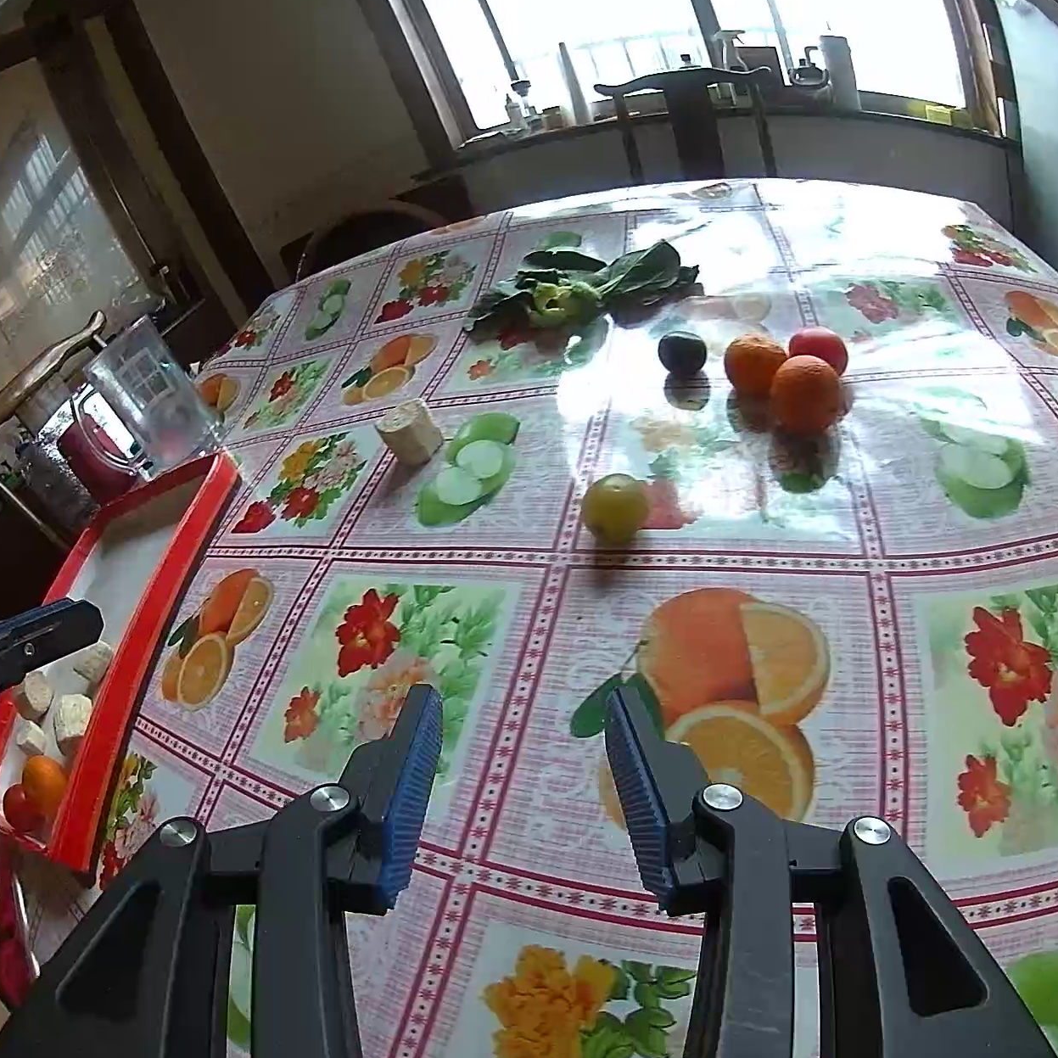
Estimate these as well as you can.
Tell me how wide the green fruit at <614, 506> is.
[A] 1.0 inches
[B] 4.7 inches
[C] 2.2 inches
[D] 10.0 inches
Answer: [A]
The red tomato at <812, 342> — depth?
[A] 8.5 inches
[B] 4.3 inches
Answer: [A]
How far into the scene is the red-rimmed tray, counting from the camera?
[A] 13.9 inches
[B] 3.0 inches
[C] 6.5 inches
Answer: [A]
